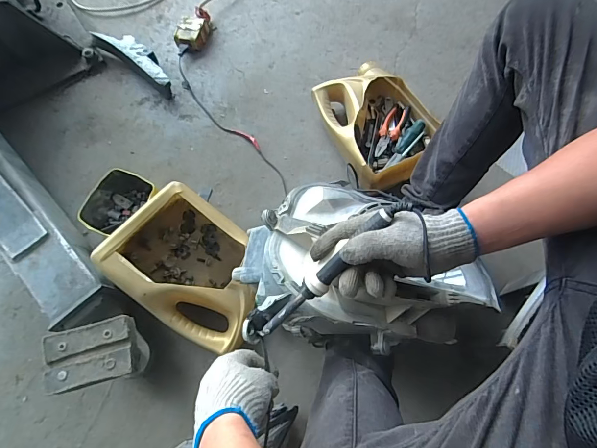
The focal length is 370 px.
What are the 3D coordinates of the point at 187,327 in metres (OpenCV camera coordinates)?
(-0.190, 0.178, 0.656)

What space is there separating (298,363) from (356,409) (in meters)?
0.327

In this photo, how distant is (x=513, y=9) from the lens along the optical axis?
44.5cm

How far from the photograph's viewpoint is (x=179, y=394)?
676 mm

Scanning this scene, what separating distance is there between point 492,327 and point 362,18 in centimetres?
86.9

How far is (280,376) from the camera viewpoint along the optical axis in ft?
2.199

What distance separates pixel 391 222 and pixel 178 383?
0.521 metres

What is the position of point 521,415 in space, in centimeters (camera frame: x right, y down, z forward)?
(18.2, 15.6, 29.1)

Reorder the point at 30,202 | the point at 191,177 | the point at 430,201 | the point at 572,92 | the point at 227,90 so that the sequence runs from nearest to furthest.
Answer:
the point at 572,92 < the point at 430,201 < the point at 30,202 < the point at 191,177 < the point at 227,90

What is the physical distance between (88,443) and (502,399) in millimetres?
683

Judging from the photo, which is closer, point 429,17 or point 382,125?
point 382,125

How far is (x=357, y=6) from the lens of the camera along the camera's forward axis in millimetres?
1044

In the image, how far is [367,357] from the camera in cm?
49.0

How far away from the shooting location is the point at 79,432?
673mm

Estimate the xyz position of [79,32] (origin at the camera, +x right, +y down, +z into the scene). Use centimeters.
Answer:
(-59.0, -52.1, 104.8)

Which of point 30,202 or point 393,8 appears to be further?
point 393,8

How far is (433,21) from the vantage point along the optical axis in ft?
3.277

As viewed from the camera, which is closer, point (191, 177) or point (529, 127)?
point (529, 127)

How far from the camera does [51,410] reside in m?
0.687

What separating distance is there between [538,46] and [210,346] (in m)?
0.645

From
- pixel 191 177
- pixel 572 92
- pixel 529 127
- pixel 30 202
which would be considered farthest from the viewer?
pixel 191 177

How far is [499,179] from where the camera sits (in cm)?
80.7

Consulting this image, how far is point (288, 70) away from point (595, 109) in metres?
0.726
